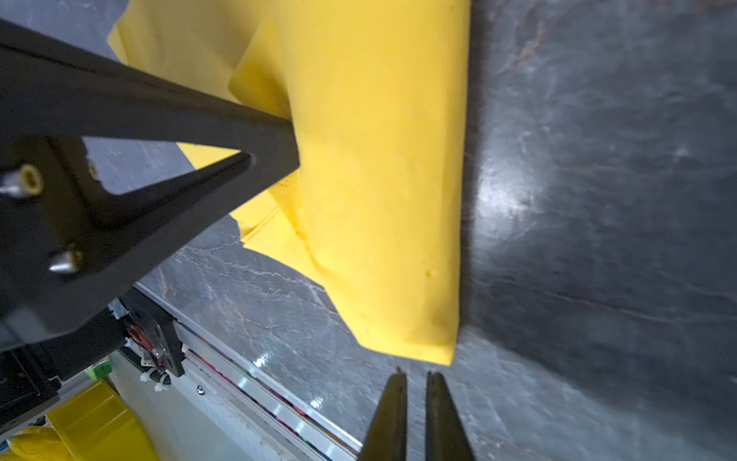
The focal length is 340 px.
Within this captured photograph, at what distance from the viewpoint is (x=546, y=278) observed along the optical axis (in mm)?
85

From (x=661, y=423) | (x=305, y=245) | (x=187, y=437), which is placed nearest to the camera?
(x=661, y=423)

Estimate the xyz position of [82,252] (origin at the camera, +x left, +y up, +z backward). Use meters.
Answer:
(0.073, -0.004, -0.100)

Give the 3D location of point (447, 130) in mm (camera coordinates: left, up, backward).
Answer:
(-19, 22, -76)

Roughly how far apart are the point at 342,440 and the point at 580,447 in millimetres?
143

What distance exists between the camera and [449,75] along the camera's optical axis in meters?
0.07

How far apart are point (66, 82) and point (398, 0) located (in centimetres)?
7.5

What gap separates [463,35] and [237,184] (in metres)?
0.08

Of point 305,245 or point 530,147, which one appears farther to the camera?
point 305,245

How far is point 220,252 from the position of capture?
0.20 metres

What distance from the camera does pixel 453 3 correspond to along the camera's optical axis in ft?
0.21

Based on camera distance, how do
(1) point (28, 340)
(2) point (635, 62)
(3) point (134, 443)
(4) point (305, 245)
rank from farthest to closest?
1. (3) point (134, 443)
2. (4) point (305, 245)
3. (1) point (28, 340)
4. (2) point (635, 62)

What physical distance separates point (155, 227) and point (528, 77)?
108mm

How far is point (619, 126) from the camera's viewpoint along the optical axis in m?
0.06

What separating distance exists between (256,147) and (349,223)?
1.46 inches

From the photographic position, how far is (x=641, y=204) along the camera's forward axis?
0.209ft

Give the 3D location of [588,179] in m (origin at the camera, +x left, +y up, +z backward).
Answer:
(-0.049, 0.011, -0.068)

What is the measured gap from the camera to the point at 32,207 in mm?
88

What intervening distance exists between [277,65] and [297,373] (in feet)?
0.52

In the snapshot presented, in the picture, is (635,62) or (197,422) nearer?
(635,62)

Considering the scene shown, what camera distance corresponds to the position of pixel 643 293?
0.232 ft

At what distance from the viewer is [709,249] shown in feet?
0.20

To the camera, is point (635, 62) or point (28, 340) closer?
point (635, 62)
